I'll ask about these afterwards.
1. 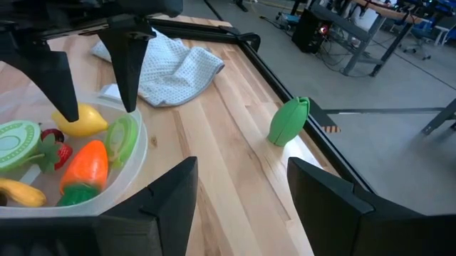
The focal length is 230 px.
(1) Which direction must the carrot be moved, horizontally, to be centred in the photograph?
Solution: right
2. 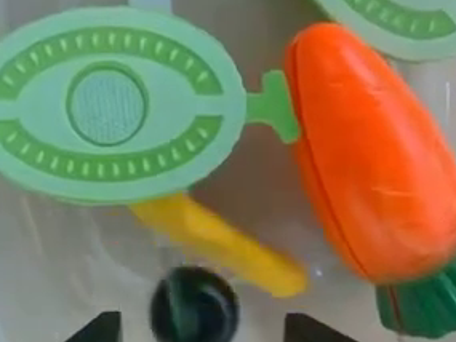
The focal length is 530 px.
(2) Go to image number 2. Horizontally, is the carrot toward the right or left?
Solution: right
